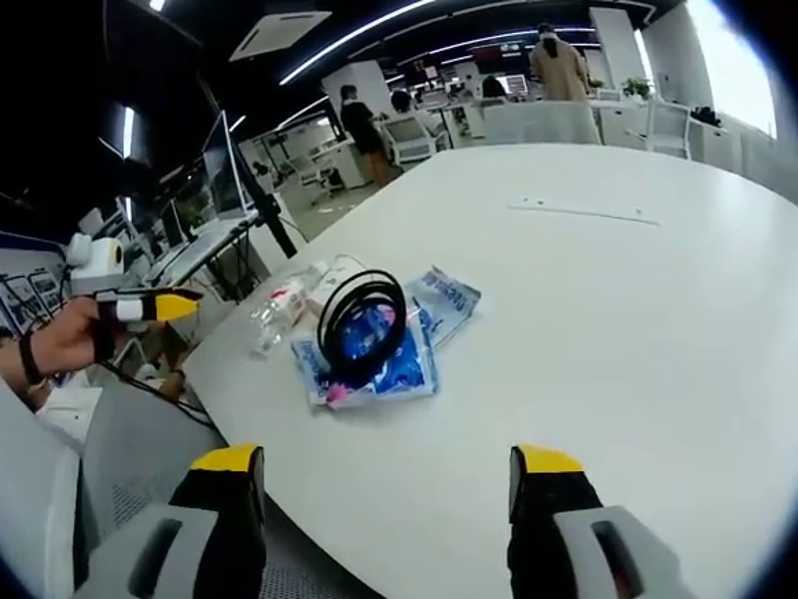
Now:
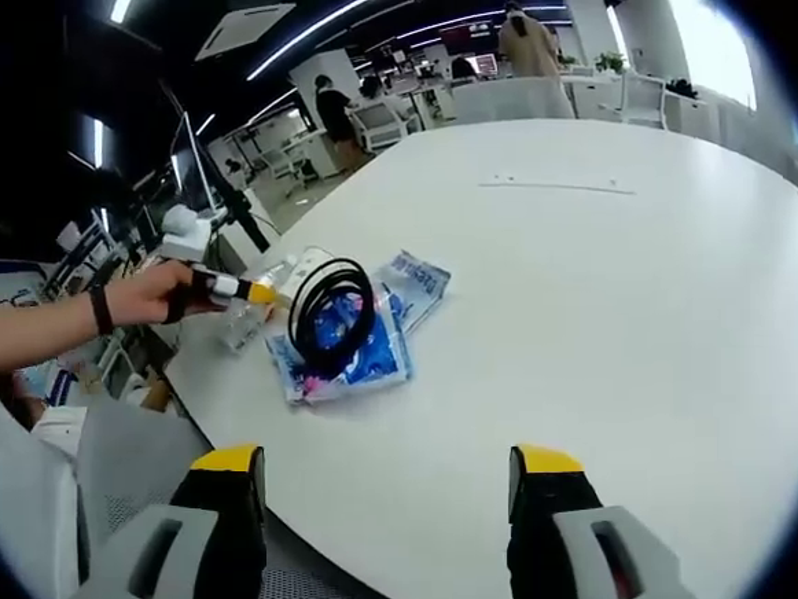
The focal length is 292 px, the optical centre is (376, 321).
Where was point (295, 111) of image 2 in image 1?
[325, 120]
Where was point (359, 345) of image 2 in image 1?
[387, 356]
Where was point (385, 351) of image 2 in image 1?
[412, 363]
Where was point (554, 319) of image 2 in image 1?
[577, 343]
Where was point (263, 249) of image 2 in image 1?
[290, 254]
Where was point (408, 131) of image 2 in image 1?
[437, 147]
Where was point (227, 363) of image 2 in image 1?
[249, 363]
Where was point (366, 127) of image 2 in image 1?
[395, 140]
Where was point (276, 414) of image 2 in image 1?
[297, 417]
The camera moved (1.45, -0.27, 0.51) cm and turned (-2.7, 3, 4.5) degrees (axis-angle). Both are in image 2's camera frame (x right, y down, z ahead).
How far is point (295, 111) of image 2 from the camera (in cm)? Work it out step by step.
Same point in image 1: (325, 120)
Lens distortion: too large to triangulate
Depth: about 414.8 cm
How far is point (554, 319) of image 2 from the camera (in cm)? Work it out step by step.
Same point in image 1: (577, 343)
Lens distortion: too large to triangulate
Depth: about 23.2 cm
